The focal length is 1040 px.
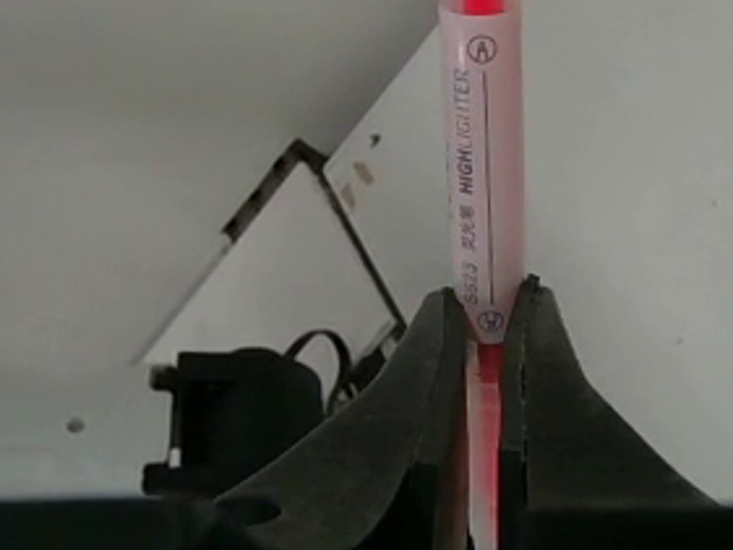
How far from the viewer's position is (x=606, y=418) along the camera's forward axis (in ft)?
0.309

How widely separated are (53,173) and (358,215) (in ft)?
0.689

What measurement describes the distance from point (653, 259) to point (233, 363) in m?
0.197

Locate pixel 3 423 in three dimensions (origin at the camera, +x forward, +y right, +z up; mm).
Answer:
(431, -138, -56)

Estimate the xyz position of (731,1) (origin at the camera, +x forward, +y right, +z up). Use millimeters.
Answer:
(496, 185, 139)

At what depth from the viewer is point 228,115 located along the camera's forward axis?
0.736 m

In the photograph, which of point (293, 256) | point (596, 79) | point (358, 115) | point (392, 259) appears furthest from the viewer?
point (358, 115)

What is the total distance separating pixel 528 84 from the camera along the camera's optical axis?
0.597m

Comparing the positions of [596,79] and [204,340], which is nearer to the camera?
[596,79]

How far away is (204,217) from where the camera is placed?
782mm

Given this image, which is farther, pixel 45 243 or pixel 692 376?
pixel 45 243

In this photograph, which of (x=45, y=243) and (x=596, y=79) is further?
(x=45, y=243)

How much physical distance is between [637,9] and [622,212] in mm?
125

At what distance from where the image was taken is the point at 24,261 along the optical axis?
2.497ft

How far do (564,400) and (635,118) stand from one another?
448 millimetres

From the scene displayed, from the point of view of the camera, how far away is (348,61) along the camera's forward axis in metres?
0.735

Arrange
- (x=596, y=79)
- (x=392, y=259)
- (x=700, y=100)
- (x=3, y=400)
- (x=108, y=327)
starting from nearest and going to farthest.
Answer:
(x=3, y=400) → (x=700, y=100) → (x=596, y=79) → (x=392, y=259) → (x=108, y=327)

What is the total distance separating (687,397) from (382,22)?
389mm

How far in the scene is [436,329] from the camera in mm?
124

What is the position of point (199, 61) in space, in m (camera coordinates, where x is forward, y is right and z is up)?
(0.706, -0.110, 0.144)

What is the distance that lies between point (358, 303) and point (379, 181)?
87mm

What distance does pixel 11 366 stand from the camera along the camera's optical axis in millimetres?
811

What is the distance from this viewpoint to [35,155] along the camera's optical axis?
28.14 inches
